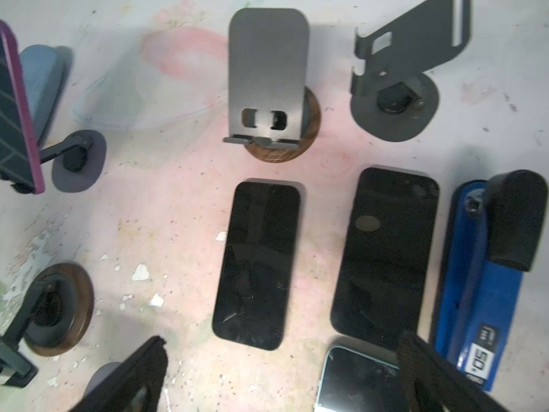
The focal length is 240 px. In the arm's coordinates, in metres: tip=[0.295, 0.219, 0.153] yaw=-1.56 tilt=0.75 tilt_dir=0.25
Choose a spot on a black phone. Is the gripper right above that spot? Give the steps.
Black phone: pixel (252, 294)
Spot straight below the gripper: (308, 305)
Offset right in the picture ≈ -0.053 m
Offset up in the picture ≈ 0.009 m
Picture right, in the arm's axes = (cos(yaw), sin(yaw)) = (cos(-1.56), sin(-1.56)) = (0.011, -1.000)
Picture up, in the arm's axes = (-sin(yaw), cos(yaw)) = (1.000, 0.011)
Move = offset right * picture right + offset up * picture up = -0.053 * (0.011, -1.000) + 0.009 * (1.000, 0.011) = (0.008, 0.053) m
New position = tip + move = (0.295, 0.219) + (0.008, 0.053) = (0.303, 0.272) m
Distance to move = sqrt(0.008^2 + 0.053^2) = 0.054 m
Lined up (within 0.02 m)? 0.054 >= 0.02, so no
